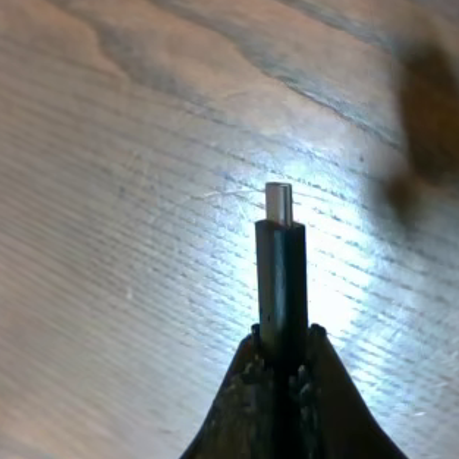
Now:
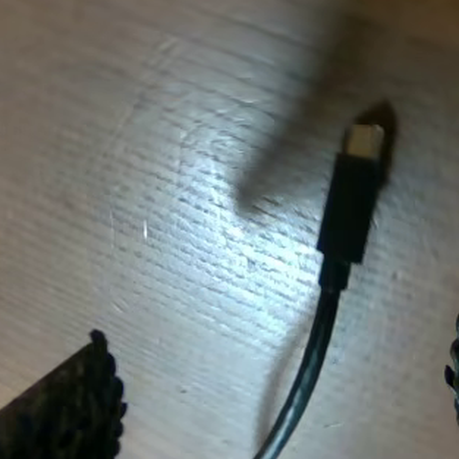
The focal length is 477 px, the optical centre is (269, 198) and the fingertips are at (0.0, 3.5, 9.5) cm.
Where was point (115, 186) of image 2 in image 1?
[106, 257]
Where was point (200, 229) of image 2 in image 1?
[168, 293]
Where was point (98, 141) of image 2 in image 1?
[93, 221]
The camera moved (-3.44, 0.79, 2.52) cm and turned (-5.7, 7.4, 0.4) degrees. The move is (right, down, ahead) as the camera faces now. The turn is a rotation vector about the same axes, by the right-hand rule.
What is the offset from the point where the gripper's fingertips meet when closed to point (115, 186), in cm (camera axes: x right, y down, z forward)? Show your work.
Same point in image 1: (106, 257)
Lens distortion: small
Without the rotation = (106, 257) rotated by (5.7, -7.4, -0.4) degrees = (35, 213)
Parallax in x = 35 - 115 = -80 px
Pixels from centre = 35 - 269 = -234 px
Depth = (focal length * move right - pixels from centre * move ahead) / parallax = (477 * (-3.44) - (-234) * 2.52) / (-80) = (-1640.88 - (-589.68)) / (-80) = -1051.2 / (-80) = 13.1 cm
Right of the camera = (x - centre x) * depth / focal length = (115 - 269) * 13.1 / 477 = -4.2 cm
Down from the camera = (y - centre y) * depth / focal length = (186 - 198) * 13.1 / 477 = -0.3 cm
Offset = (right, down, depth) - fingertips = (-4.2, -0.3, 13.1) - (0.0, 3.5, 9.5) = (-4.2, -3.8, 3.6) cm
If I closed now, would that point be between the fingertips? no
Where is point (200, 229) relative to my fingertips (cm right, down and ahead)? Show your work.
Same point in image 1: (168, 293)
Lens distortion: small
Without the rotation = (168, 293) rotated by (5.7, -7.4, -0.4) degrees = (104, 248)
Parallax in x = 104 - 200 = -96 px
Pixels from centre = 104 - 269 = -165 px
Depth = (focal length * move right - pixels from centre * move ahead) / parallax = (477 * (-3.44) - (-165) * 2.52) / (-96) = (-1640.88 - (-415.8)) / (-96) = -1225.08 / (-96) = 12.8 cm
Right of the camera = (x - centre x) * depth / focal length = (200 - 269) * 12.8 / 477 = -1.9 cm
Down from the camera = (y - centre y) * depth / focal length = (229 - 198) * 12.8 / 477 = 0.8 cm
Offset = (right, down, depth) - fingertips = (-1.9, 0.8, 12.8) - (0.0, 3.5, 9.5) = (-1.9, -2.7, 3.3) cm
If I closed now, would that point be between the fingertips? no
